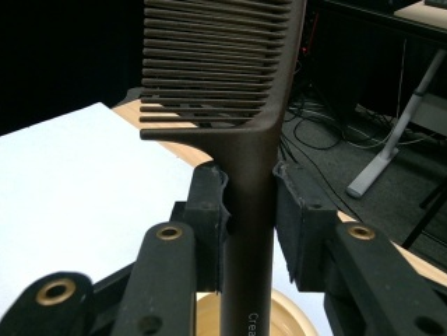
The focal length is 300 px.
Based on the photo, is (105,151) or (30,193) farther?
(105,151)

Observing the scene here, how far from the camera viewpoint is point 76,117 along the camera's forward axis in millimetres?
485

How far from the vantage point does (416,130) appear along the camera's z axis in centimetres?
165.2

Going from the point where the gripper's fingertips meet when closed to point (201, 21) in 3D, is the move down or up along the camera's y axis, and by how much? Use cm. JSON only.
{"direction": "up", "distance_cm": 5.1}

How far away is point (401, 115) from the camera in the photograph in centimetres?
137.8

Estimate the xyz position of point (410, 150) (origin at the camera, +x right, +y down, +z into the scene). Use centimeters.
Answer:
(104.2, -9.7, 168.9)

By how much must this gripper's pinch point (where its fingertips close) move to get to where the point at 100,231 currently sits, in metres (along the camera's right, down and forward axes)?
(-0.142, 0.062, 0.213)

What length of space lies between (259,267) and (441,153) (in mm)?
2007

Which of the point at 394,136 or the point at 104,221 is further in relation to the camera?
the point at 394,136

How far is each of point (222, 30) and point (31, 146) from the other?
16.71 inches

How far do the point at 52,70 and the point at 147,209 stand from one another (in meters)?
0.560

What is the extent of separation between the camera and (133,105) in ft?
1.823

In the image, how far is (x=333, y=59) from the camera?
1.637 meters

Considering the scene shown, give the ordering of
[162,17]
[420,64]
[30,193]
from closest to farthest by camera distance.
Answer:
1. [162,17]
2. [30,193]
3. [420,64]

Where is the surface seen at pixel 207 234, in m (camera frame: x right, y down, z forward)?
(-0.004, 0.016, 0.075)

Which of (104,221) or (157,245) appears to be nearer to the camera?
(157,245)

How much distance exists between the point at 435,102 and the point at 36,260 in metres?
1.527

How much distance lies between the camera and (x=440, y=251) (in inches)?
46.02

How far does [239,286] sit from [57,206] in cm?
31.0

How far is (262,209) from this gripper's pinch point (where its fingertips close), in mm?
16

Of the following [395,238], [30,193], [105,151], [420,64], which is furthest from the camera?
[420,64]

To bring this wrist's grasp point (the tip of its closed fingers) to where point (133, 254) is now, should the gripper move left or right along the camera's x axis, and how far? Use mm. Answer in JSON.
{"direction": "left", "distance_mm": 100}

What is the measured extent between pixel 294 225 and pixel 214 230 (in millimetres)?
21

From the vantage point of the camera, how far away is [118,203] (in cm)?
35.7

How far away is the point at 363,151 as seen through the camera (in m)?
1.638

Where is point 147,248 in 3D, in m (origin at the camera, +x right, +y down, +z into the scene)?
(-0.016, 0.017, 0.065)

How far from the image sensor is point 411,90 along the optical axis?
4.824 ft
